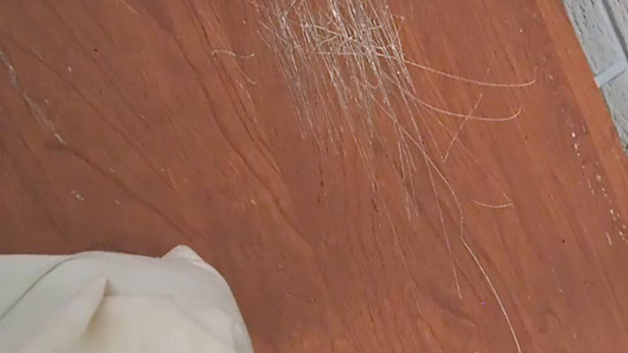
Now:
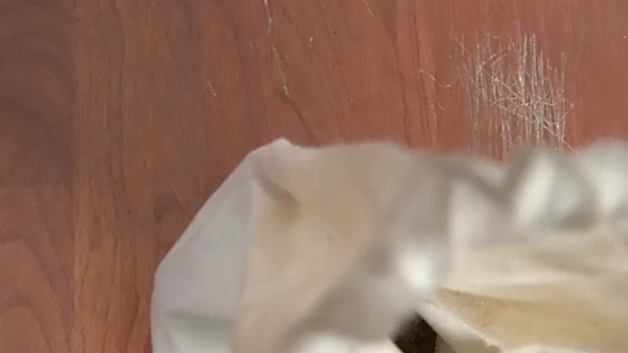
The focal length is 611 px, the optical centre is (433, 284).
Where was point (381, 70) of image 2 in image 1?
[167, 69]
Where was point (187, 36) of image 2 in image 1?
out of view
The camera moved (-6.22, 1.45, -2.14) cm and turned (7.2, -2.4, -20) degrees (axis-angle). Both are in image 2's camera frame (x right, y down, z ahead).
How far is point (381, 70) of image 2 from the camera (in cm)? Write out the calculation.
In image 1: (167, 69)
Lens distortion: small, but non-square pixels can throw off triangulation
Depth by eye ≈ 38.6 cm
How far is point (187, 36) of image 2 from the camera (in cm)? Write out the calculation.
In image 1: out of view, so can't triangulate
Depth by eye ≈ 30.9 cm
